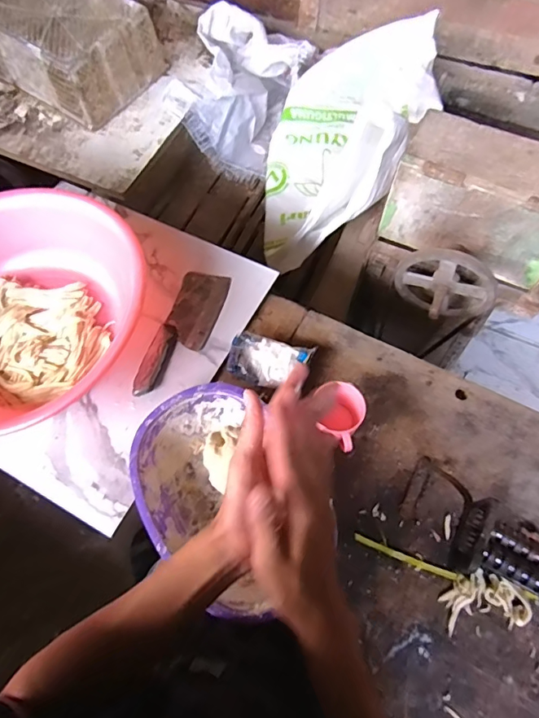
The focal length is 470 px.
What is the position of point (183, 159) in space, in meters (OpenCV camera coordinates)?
(-0.260, -0.603, 1.428)

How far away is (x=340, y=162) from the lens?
3.524 feet

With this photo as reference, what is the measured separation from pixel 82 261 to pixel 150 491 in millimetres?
422

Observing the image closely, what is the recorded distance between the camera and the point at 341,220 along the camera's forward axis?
3.550ft

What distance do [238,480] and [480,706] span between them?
0.47 m

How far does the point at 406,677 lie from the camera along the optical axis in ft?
1.91

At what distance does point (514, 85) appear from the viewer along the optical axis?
141.7 centimetres

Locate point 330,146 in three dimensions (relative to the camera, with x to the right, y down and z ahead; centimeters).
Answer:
(16.2, -56.3, 124.6)

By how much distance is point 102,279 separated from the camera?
32.04 inches

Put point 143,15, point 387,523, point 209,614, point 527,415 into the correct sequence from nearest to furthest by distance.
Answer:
point 209,614 < point 387,523 < point 527,415 < point 143,15

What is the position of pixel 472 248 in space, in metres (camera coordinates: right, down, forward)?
(0.422, -0.229, 0.980)

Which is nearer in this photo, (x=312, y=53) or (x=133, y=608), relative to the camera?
(x=133, y=608)

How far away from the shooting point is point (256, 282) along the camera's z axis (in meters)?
0.82

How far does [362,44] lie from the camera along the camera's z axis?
1.32 meters

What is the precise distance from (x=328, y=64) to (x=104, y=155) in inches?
26.82

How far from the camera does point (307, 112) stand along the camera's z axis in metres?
1.30

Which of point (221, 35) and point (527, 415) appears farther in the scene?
point (221, 35)

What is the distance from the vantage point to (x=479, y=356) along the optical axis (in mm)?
1679

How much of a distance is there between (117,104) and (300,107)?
1.703 feet

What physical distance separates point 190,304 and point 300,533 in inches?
20.26

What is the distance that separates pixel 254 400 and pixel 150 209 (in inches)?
45.24

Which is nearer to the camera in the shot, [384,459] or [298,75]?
[384,459]

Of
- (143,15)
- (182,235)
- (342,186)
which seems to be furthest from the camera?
(143,15)
